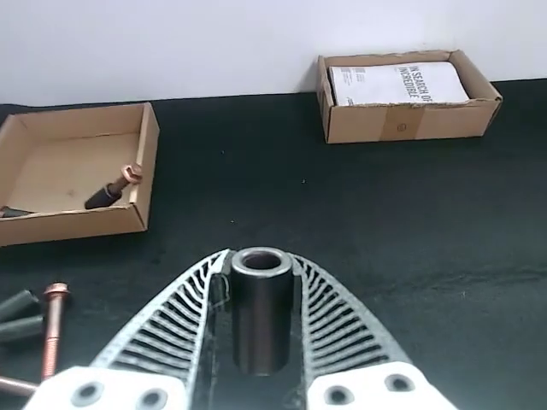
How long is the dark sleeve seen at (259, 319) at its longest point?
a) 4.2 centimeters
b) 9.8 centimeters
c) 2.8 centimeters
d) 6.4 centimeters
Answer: a)
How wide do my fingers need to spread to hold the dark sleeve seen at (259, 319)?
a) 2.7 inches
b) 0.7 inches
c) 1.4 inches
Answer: b)
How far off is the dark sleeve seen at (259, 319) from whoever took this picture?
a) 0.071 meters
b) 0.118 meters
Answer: b)
